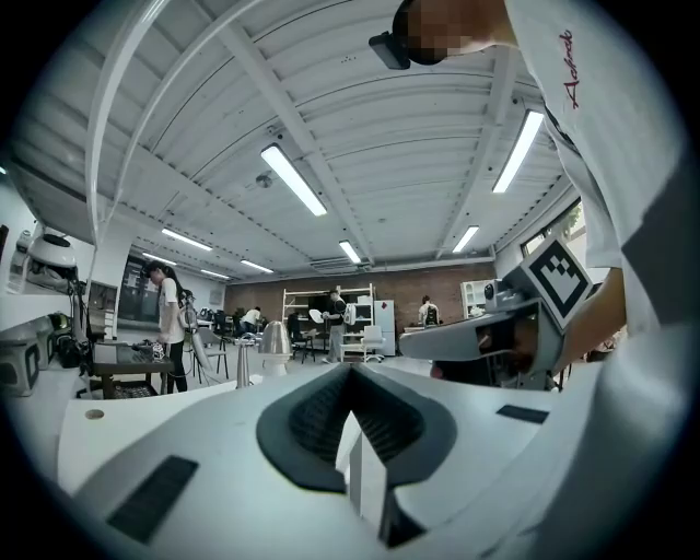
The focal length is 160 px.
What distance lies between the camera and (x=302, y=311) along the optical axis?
4974 mm

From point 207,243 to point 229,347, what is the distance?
10.086ft

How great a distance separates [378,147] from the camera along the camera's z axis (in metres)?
1.55

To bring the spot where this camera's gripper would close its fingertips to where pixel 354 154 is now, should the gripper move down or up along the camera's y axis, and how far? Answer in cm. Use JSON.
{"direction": "up", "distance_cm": 148.9}

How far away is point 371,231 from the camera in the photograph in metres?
3.51

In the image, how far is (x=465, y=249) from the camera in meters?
4.08

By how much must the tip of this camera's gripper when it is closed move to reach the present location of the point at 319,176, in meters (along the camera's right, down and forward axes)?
(-0.339, -1.247, 1.657)

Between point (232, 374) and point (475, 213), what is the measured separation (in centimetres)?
533.0

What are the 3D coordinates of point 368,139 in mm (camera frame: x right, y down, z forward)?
(218, -1484, 1465)

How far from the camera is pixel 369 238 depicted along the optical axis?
3.84m

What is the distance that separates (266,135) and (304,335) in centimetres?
404.4

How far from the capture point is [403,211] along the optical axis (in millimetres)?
2777

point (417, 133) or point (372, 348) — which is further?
point (372, 348)

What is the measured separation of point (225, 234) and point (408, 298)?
5034 mm

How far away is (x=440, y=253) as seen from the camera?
4.05 m

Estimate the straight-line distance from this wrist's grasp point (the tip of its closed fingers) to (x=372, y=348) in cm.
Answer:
416.8

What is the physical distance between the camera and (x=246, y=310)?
5.27 metres

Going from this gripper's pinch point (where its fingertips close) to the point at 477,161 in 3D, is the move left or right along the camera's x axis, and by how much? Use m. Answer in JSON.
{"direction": "right", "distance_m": 1.559}

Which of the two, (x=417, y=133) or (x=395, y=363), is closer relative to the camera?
(x=417, y=133)

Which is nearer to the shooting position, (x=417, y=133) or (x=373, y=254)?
(x=417, y=133)

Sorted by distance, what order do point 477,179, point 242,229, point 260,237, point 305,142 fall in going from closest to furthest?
1. point 305,142
2. point 477,179
3. point 242,229
4. point 260,237

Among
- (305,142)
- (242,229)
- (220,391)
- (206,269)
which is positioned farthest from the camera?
(206,269)

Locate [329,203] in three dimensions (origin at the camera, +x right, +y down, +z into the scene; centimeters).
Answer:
(-30.0, -121.6, 259.8)

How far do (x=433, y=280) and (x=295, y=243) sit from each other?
3.97m

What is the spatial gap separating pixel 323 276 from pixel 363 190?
332.9 centimetres

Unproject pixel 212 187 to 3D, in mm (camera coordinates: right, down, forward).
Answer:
(-2062, -1368, 1911)

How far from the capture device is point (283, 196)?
234.4 centimetres
